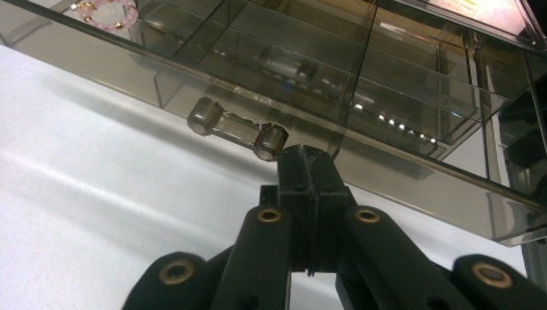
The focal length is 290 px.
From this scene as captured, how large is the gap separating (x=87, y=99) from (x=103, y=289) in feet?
0.41

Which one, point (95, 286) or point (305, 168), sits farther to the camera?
point (95, 286)

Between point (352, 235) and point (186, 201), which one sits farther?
point (186, 201)

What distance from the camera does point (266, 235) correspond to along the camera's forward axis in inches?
2.55

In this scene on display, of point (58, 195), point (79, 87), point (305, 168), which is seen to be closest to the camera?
point (305, 168)

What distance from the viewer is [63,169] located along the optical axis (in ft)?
0.53

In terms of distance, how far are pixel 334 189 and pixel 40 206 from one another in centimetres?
15.6

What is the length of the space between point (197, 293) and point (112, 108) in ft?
0.58

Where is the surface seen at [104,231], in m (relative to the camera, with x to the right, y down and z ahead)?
(-0.088, 0.040, 0.148)

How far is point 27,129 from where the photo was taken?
0.17 metres

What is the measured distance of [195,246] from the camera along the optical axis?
153 mm

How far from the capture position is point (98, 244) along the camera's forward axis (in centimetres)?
14.4

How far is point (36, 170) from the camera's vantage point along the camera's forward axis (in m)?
0.16

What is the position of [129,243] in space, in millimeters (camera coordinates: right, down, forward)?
(-74, 46, 147)

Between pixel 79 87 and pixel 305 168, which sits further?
pixel 79 87

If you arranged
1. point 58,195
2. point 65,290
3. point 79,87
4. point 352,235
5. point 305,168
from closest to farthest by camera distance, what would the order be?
point 352,235 → point 305,168 → point 65,290 → point 58,195 → point 79,87

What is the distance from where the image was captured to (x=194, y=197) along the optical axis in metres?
0.17

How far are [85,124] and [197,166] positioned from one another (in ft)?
0.25

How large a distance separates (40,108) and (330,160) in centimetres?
19.1

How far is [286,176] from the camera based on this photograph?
8.7 centimetres

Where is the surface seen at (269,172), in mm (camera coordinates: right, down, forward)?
(-3, 11, 187)

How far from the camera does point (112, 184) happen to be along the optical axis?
0.535 feet

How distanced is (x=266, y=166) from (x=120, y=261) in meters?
0.10
